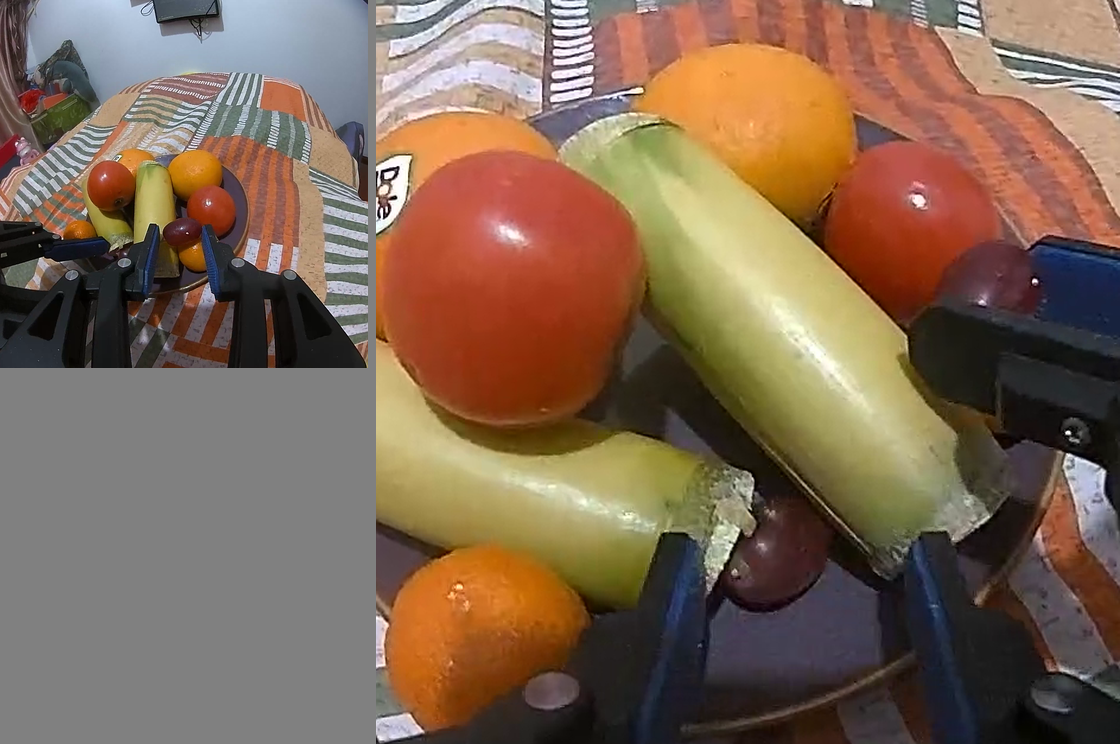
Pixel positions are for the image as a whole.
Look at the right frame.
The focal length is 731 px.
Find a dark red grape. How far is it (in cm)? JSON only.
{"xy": [779, 545], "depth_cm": 13.6}
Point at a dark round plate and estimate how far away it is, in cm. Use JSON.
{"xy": [810, 659], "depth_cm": 13.5}
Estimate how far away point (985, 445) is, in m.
0.135
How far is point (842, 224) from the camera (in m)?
0.171
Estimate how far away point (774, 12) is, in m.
0.276
